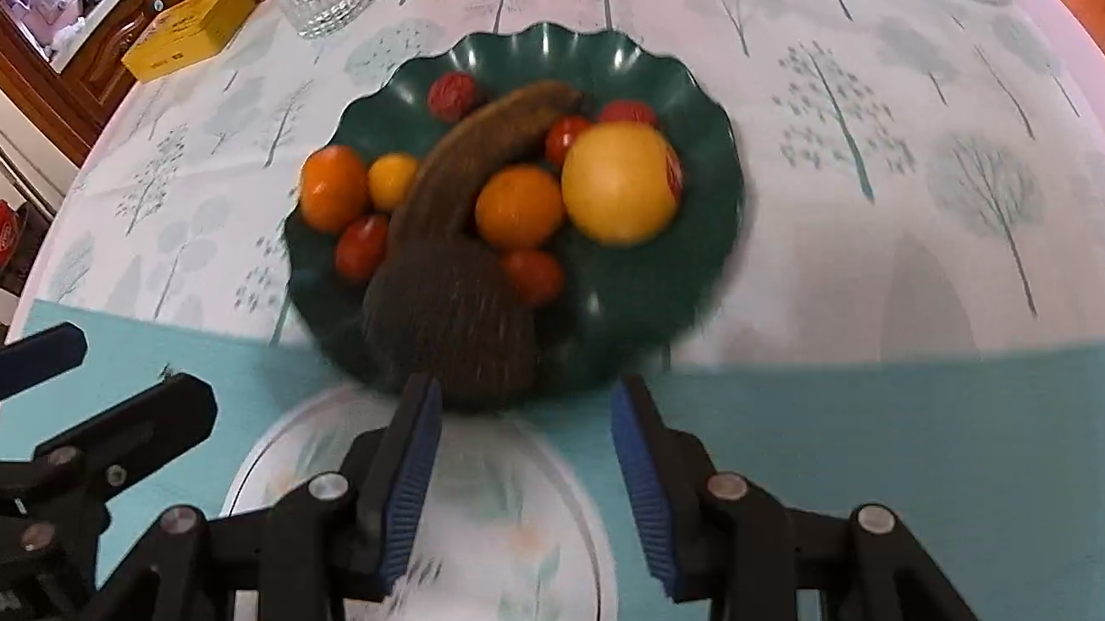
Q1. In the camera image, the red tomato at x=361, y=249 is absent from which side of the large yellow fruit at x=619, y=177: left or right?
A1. right

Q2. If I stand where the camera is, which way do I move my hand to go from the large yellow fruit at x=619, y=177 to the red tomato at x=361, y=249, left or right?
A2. left

